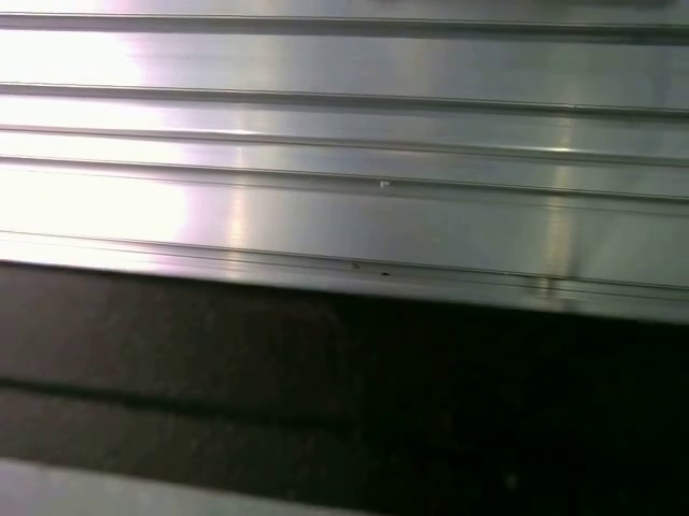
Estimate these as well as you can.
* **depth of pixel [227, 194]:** 0.23 meters
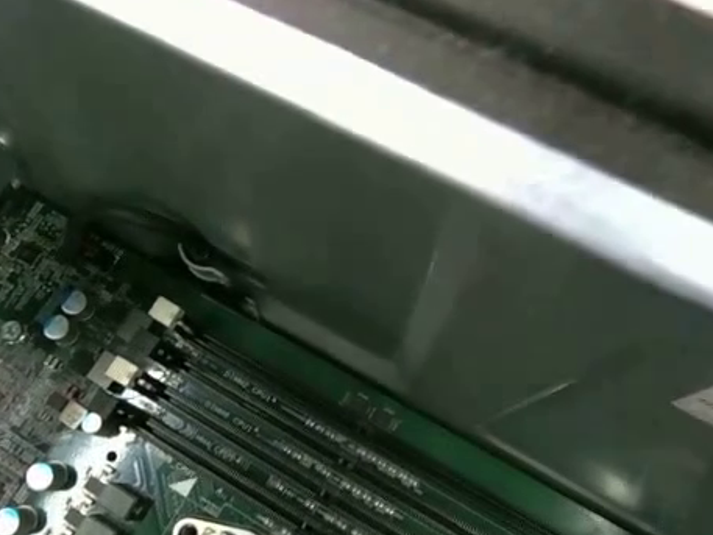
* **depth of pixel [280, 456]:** 0.17 meters
